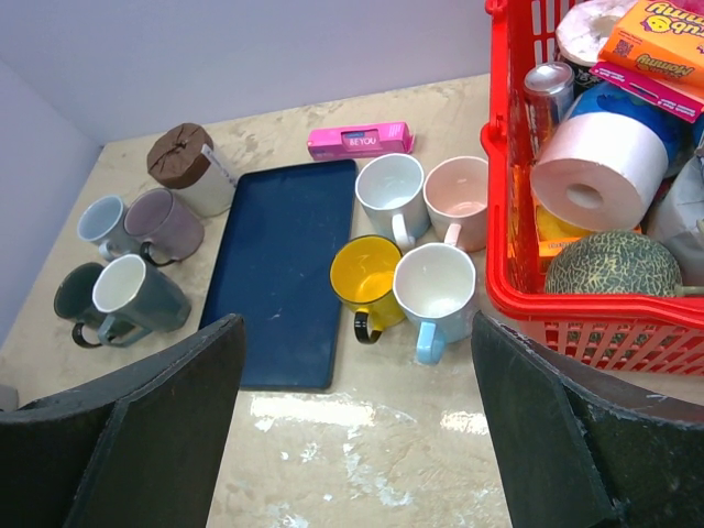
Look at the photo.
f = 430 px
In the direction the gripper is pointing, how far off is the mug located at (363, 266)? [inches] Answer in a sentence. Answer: The approach depth from the fingertips to the mug located at (363, 266) is about 10.6 in.
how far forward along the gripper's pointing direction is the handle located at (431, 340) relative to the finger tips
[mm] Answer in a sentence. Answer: The fingertips would draw even with the handle located at (431, 340) after a forward move of 129 mm.
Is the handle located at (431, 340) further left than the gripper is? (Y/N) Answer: N.
